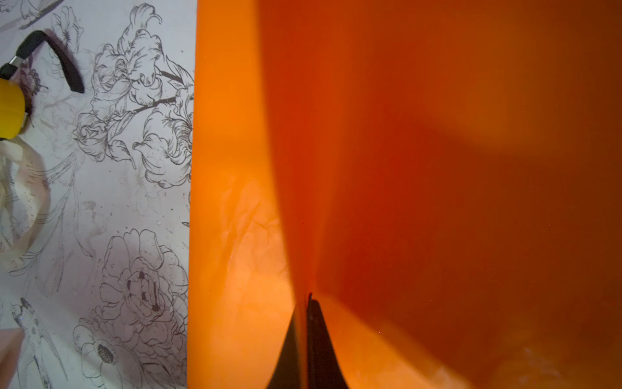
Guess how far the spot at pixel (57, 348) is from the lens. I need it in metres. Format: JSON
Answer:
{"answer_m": 0.233}
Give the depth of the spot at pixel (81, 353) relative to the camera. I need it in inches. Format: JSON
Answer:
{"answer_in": 8.7}
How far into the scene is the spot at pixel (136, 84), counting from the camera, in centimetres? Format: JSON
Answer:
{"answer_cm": 18.8}
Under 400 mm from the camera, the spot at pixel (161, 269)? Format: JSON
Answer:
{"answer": true}
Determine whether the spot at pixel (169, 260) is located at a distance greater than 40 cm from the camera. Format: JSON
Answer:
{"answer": false}
